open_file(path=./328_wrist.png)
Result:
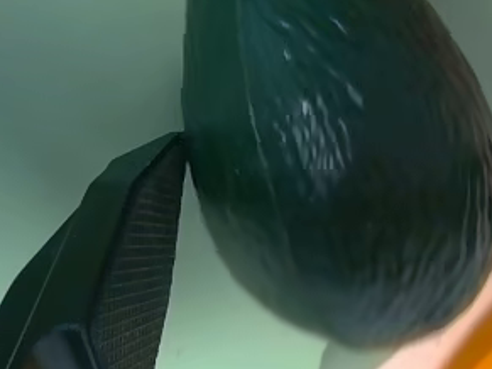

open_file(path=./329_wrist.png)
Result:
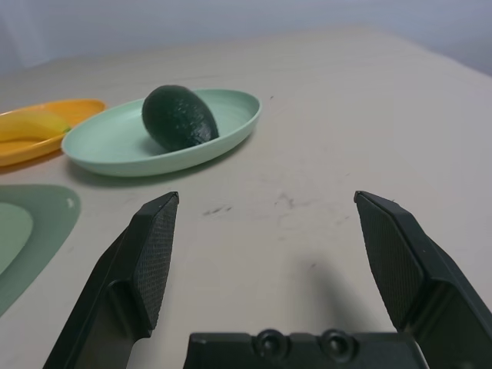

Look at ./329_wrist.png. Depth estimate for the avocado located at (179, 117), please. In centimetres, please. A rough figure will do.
Somewhere near 24 centimetres.
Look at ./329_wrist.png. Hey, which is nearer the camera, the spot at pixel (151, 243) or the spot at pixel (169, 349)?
The spot at pixel (151, 243) is in front.
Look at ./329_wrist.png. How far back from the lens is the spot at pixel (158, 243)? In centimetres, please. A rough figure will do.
I'd say 10 centimetres.
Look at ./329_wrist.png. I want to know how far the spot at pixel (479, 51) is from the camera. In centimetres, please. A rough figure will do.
It's 74 centimetres away.
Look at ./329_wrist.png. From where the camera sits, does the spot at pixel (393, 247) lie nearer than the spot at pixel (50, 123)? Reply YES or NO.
YES.
